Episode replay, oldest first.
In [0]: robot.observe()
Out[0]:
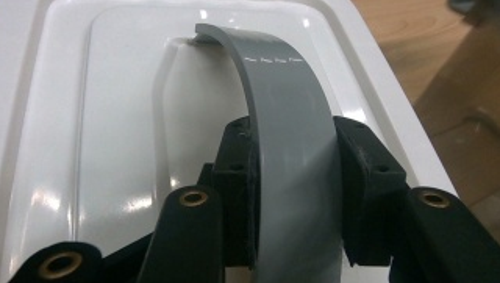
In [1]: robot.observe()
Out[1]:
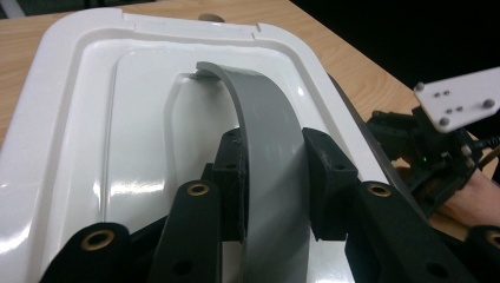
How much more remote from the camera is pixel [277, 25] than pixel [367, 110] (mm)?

100 mm.

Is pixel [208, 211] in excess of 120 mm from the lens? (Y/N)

N.

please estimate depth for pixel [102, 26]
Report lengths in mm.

164 mm.

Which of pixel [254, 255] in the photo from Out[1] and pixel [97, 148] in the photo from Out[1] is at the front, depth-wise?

Pixel [254, 255] in the photo from Out[1].

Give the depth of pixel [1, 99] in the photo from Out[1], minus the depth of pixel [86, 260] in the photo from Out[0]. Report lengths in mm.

220 mm.

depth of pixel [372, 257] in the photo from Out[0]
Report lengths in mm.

77 mm.

